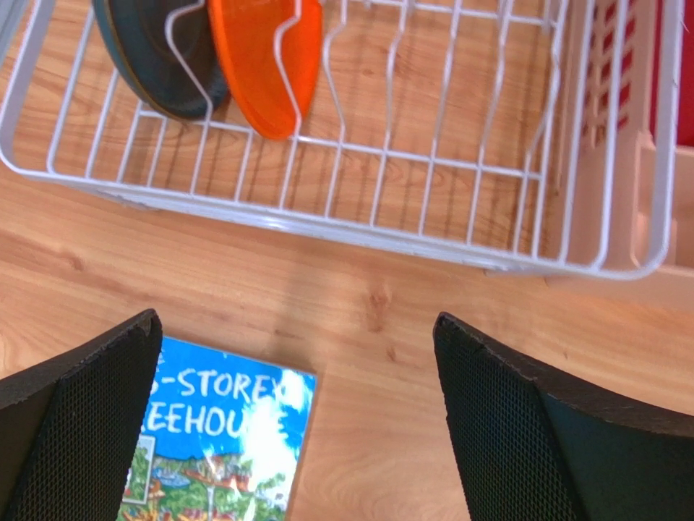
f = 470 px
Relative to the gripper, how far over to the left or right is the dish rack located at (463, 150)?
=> 115 mm to the right.
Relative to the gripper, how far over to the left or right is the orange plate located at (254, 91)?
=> 24 mm to the left.
